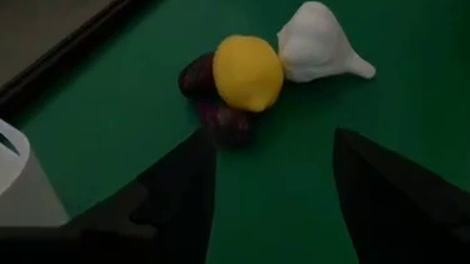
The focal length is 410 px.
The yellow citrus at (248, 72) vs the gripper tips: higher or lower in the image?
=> Higher
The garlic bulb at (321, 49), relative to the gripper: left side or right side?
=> Right
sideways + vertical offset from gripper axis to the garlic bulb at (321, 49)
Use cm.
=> Right 4.5 centimeters and down 2.2 centimeters
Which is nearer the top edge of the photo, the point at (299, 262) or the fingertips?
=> The fingertips
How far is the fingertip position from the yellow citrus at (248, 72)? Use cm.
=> 16.9 centimeters
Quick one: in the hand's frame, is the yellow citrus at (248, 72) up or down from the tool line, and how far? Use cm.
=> Down 3.5 centimeters
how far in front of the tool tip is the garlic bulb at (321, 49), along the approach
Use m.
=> 0.181 meters
